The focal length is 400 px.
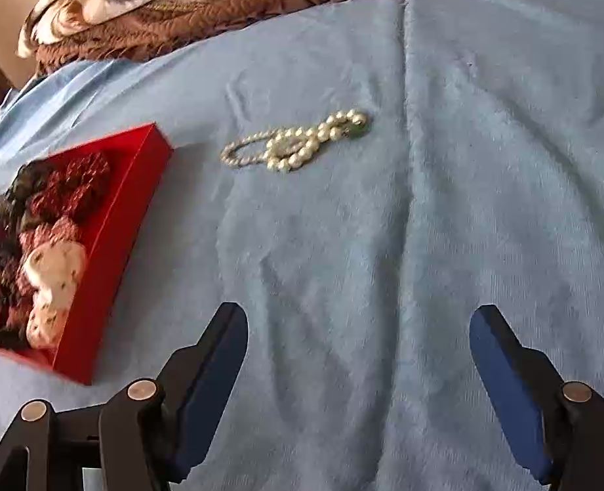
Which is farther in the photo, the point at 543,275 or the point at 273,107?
the point at 273,107

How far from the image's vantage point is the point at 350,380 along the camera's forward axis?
0.645 ft

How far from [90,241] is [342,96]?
10.18 inches

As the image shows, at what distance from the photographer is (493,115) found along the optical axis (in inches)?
9.95

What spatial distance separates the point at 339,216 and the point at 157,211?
16.4 cm

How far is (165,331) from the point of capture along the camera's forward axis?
25.7 cm

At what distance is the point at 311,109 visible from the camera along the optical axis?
0.328 metres

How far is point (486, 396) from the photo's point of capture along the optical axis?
16.5 centimetres

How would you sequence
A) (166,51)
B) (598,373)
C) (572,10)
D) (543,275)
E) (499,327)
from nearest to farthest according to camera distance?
(499,327) → (598,373) → (543,275) → (572,10) → (166,51)

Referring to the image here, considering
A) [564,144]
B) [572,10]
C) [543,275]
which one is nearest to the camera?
[543,275]

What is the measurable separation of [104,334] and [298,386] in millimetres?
163

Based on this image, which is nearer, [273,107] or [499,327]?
[499,327]

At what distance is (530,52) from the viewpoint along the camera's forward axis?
27.2 centimetres

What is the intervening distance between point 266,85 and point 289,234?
0.611 ft

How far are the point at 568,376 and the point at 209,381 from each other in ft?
0.522

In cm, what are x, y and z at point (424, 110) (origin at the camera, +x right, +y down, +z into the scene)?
(9.1, -10.1, 28.1)

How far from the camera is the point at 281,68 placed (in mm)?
384

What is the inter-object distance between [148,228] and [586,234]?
12.46 inches

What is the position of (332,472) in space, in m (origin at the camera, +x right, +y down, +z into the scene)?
(0.011, 0.109, 0.172)

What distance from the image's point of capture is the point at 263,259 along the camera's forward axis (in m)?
0.262

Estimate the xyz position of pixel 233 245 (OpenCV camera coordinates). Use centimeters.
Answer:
(-4.7, 0.1, 27.8)

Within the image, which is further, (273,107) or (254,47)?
(254,47)

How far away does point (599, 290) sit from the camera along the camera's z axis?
164 mm
